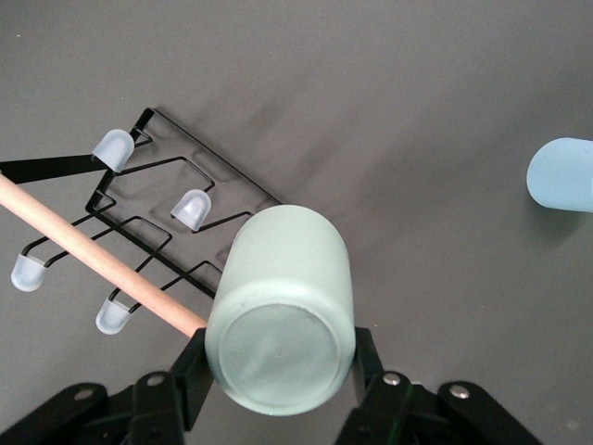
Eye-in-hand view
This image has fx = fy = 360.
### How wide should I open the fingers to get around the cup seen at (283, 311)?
0.055 meters

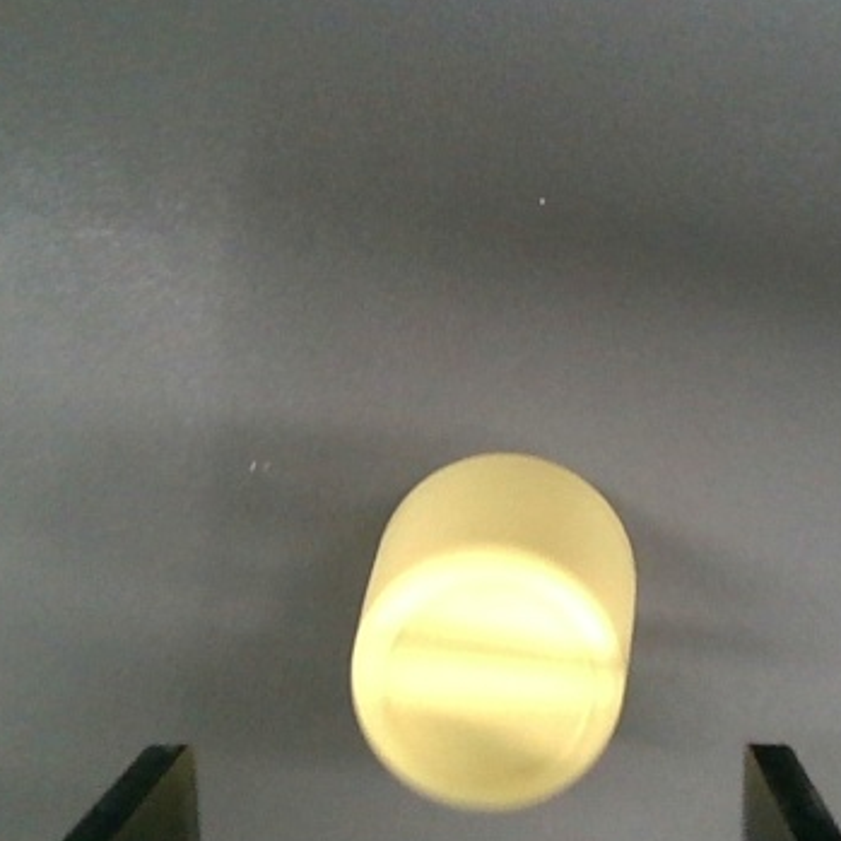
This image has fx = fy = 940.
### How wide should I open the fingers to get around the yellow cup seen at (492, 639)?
0.057 meters

